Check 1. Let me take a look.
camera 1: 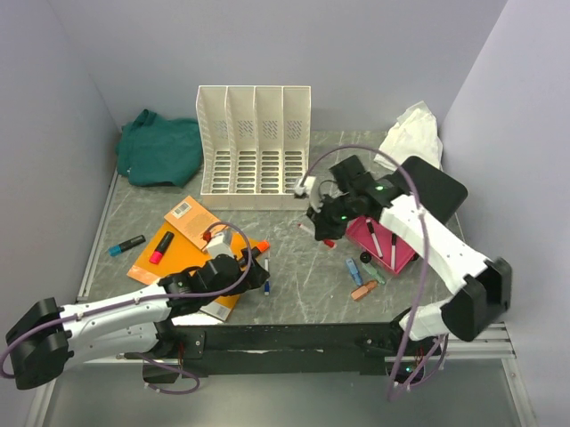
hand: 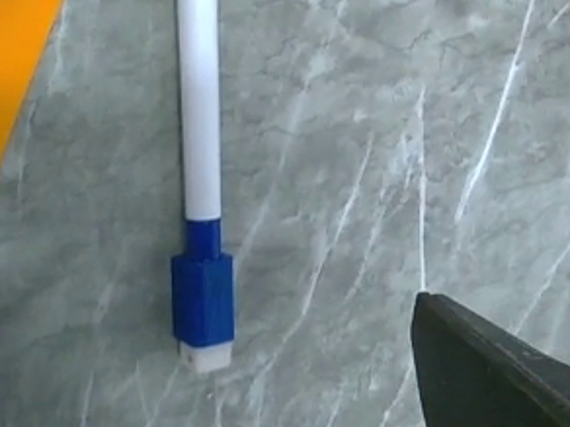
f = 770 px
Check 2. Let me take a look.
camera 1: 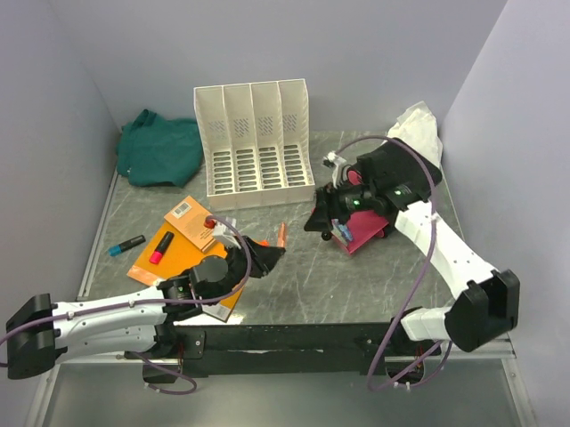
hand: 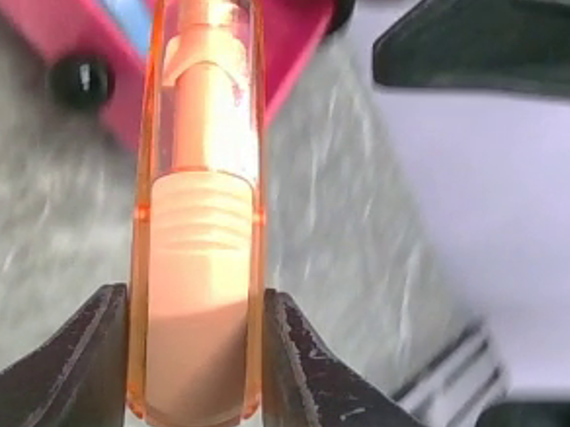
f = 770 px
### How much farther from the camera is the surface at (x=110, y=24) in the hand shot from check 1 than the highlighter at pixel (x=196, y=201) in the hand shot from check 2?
38 mm

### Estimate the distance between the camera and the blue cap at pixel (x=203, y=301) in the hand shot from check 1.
194 mm

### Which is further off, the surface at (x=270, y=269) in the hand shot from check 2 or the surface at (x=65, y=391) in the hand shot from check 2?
the surface at (x=270, y=269) in the hand shot from check 2

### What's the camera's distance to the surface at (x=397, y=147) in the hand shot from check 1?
241 mm

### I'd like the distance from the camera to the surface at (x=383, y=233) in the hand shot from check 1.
244 mm

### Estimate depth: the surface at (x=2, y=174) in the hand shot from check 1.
168 mm

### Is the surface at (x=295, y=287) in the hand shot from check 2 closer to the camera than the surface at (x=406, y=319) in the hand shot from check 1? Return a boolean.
false

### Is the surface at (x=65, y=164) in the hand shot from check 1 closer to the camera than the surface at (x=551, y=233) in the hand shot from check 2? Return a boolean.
true

